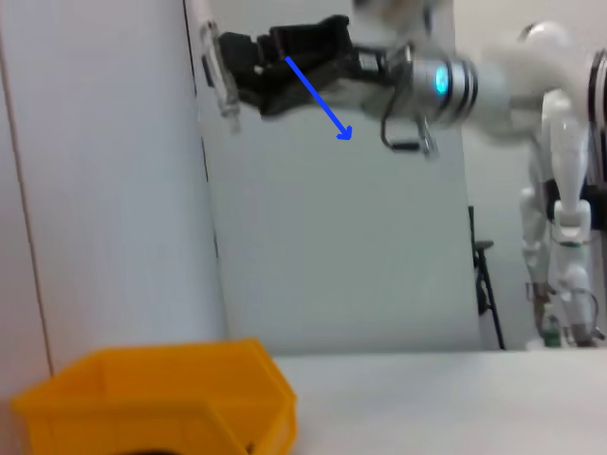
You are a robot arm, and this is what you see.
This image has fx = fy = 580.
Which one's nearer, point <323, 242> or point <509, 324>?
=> point <323, 242>
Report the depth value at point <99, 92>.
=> ~26.4 in
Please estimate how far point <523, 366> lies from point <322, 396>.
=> ~10.2 in
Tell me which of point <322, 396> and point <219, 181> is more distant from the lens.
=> point <219, 181>
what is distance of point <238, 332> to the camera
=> ~37.5 in
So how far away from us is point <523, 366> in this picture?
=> ~29.2 in
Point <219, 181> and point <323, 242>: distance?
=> ~7.6 in
